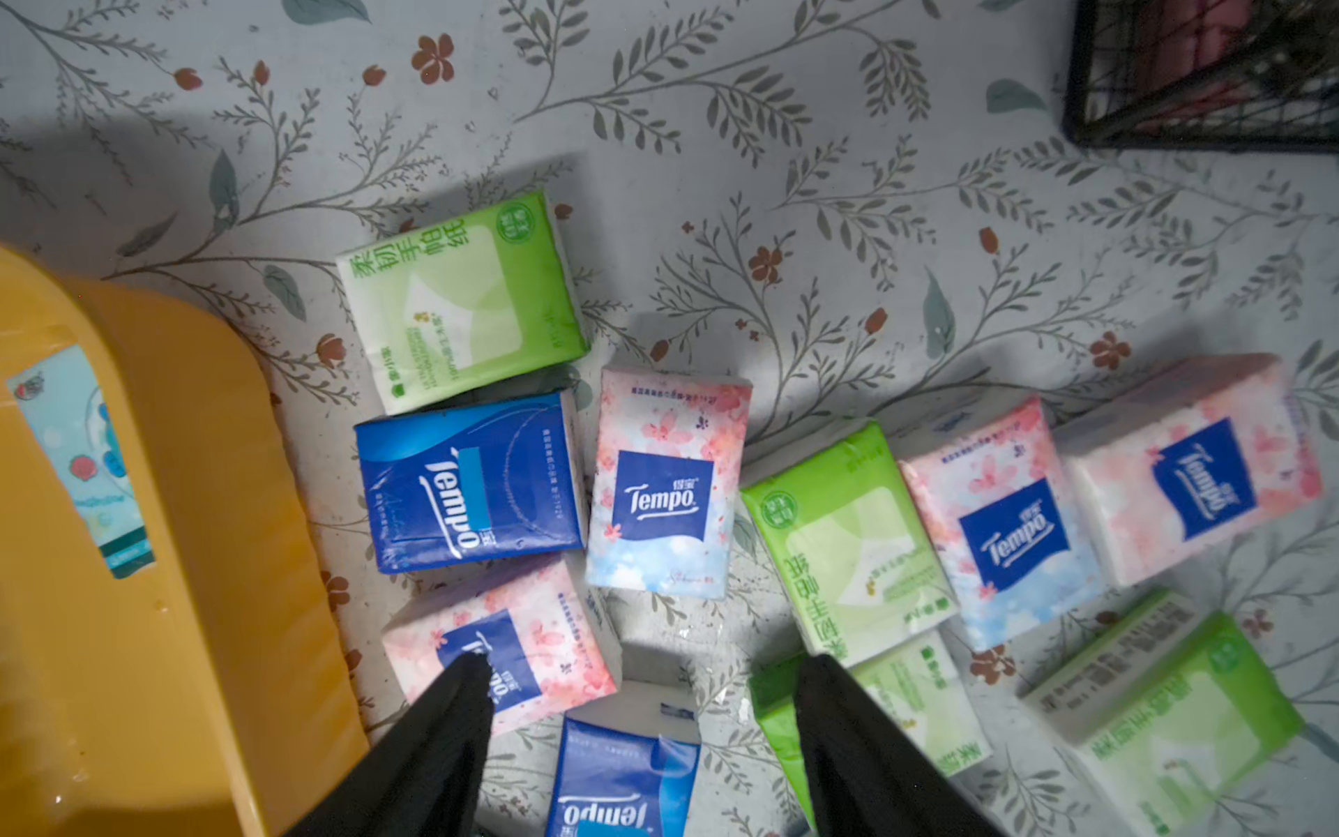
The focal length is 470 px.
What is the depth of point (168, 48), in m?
0.17
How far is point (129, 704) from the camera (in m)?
0.20
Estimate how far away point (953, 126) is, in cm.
18.1
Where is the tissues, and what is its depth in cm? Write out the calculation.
Pixel: (663, 485)
Edge pixels: (658, 592), (677, 375)
Size in pixels = √((677 − 658)² + (592 − 375)²) = 218 px
True size ≈ 7.4 cm
Depth = focal length × true size / size in pixels = 470 × 7.4 / 218 = 16.0 cm
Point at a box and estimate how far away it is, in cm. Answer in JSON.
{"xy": [217, 471], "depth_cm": 14.6}
